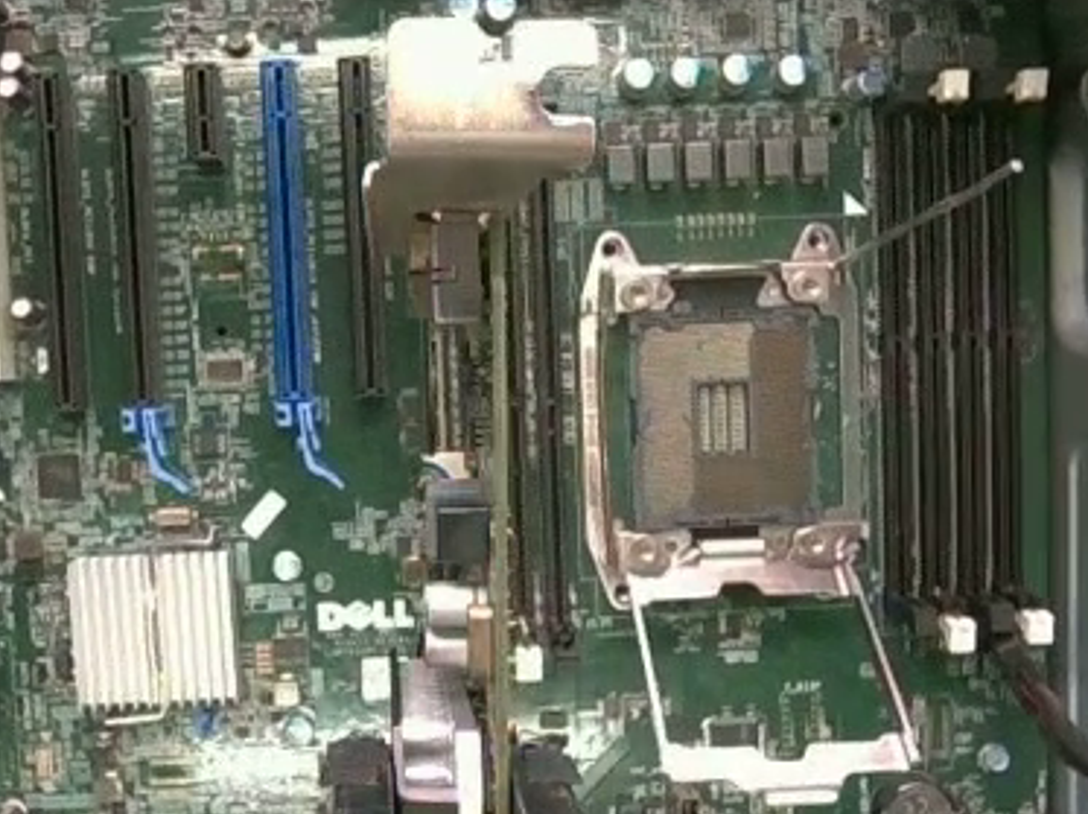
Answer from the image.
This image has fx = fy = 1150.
In the photo, is the CPU socket further right or further left than the heatsink?
Options: right | left
right
In image coordinates, must the heatsink move up or down to reach the CPU socket?
Options: down | up
up
So the gripper opens to 2 cm. Is the heatsink narrow enough for it?
Options: Yes | No
No
